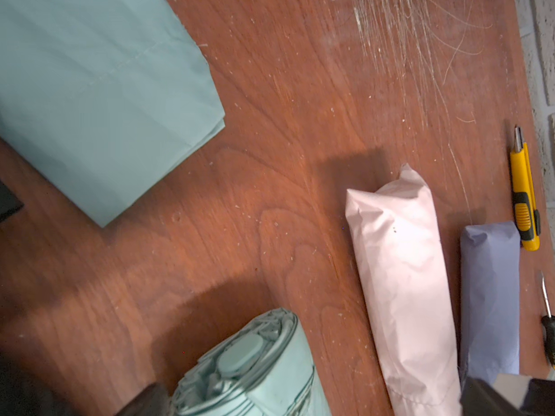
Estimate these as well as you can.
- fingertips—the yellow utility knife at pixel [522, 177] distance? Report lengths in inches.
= 15.9
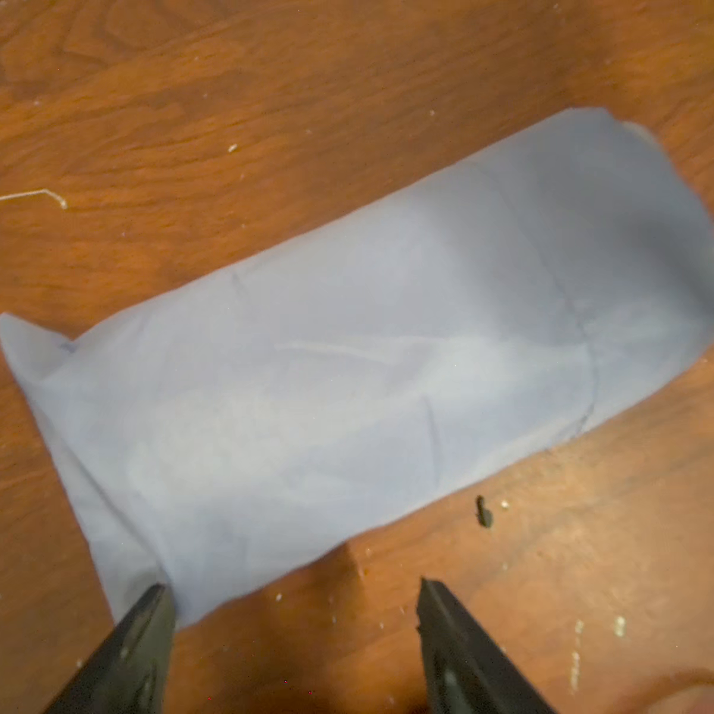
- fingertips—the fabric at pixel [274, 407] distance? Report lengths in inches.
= 1.7
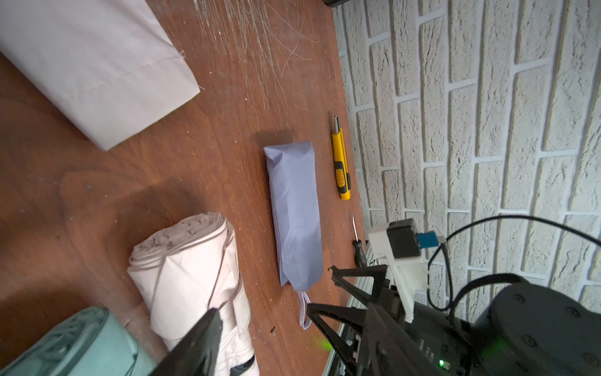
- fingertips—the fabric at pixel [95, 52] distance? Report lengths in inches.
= 6.1
